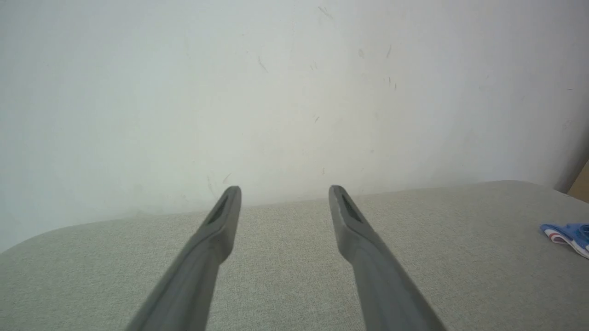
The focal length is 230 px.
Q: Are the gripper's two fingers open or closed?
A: The gripper's fingers are open.
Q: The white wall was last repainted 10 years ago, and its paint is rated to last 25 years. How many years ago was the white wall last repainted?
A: The white wall was last repainted 10 years ago.
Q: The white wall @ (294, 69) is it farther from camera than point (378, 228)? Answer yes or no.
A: Yes
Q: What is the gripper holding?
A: Nothing
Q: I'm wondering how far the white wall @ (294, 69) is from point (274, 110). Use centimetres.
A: About 8.9 cm apart.
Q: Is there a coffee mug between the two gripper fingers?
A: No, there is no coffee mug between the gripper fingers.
